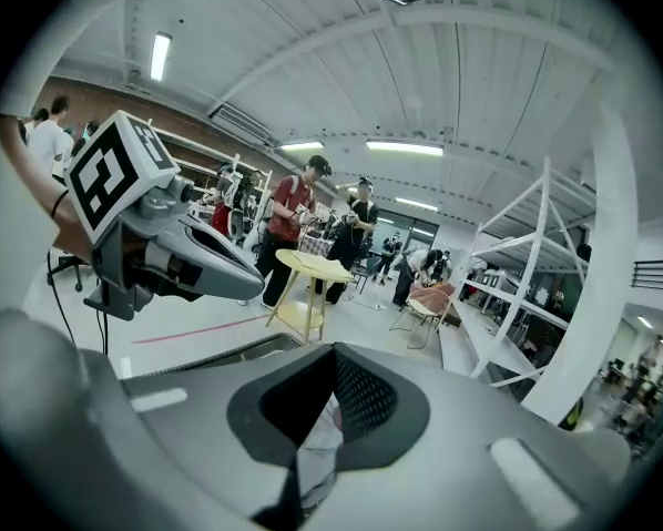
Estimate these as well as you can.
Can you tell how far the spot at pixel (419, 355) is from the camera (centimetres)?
165.5
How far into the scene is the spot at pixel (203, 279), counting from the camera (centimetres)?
11.3
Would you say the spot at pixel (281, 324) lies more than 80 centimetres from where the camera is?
yes
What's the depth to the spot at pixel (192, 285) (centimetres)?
11.0
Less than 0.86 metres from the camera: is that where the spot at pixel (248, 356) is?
yes
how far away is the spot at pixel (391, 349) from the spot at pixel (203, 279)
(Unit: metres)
1.966
